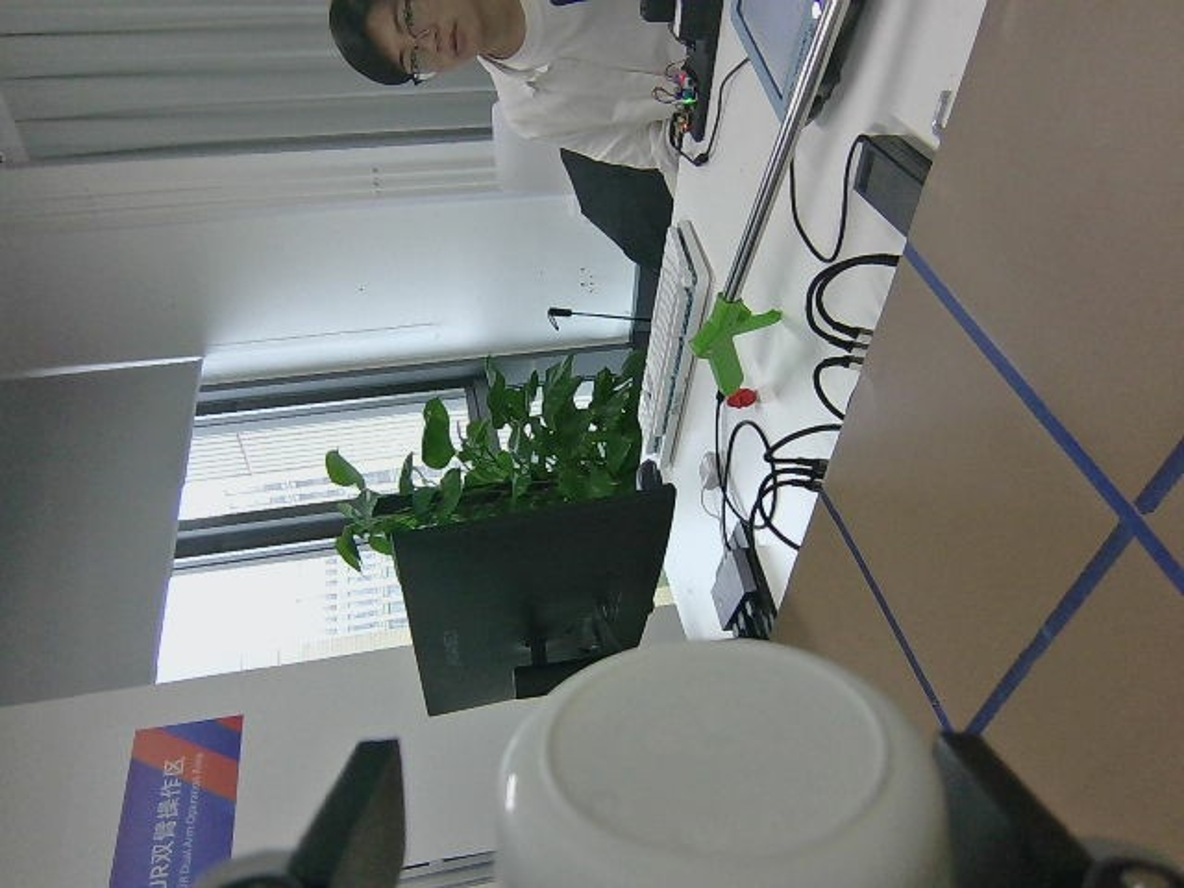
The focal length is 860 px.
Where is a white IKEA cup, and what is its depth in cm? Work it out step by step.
Location: (696, 763)
Opposite edges: (504, 764), (933, 764)
Span in pixels = 933 - 504 = 429 px
True span ~ 5.7 cm
Distance from the camera = focal length * true span / span in pixels = 860 * 5.7 / 429 = 11.4 cm
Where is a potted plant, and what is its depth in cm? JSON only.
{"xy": [568, 452], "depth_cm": 299.6}
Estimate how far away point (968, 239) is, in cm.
50.1
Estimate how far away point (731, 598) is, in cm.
115.3
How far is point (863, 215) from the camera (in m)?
0.76
